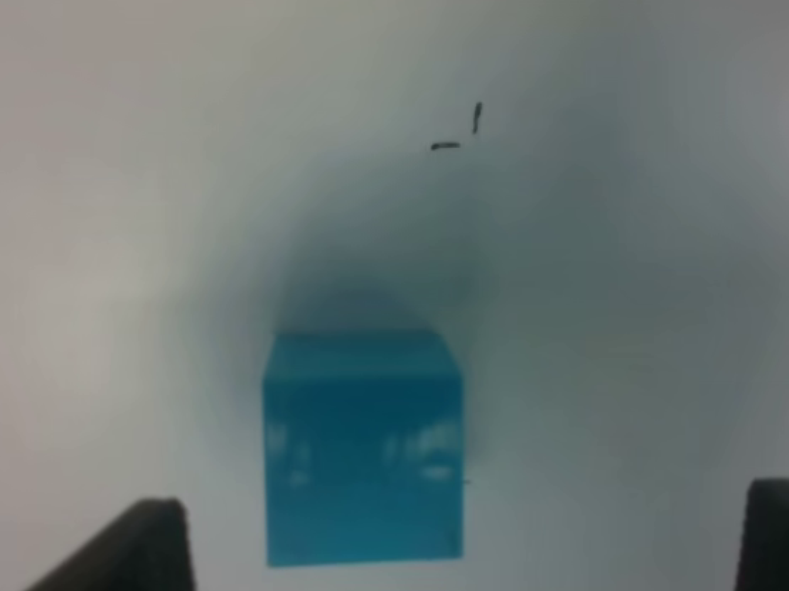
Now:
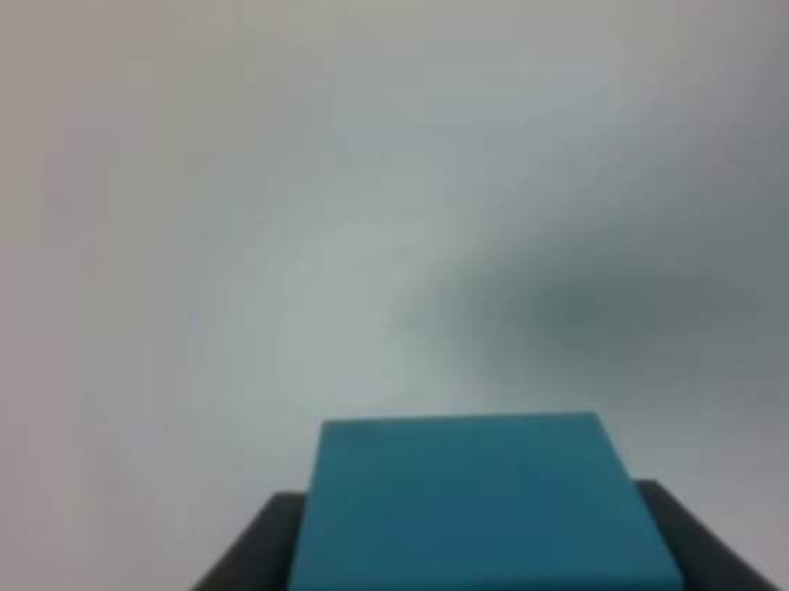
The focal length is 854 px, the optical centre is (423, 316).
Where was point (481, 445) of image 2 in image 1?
moved
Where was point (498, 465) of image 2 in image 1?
moved
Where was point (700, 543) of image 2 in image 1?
on the gripper
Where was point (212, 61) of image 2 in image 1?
out of view
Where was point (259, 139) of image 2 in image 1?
out of view
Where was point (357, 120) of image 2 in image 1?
out of view
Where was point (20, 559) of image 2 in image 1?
out of view
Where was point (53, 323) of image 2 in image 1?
out of view
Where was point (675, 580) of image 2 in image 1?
on the gripper
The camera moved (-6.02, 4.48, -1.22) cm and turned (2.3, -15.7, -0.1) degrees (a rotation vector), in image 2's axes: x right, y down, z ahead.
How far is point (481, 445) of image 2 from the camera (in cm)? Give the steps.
Same point in image 1: it moved, so can't triangulate
Depth by eye ~ 12.1 cm
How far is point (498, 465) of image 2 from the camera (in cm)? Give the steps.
Same point in image 1: it moved, so can't triangulate
Depth by eye ~ 11.5 cm
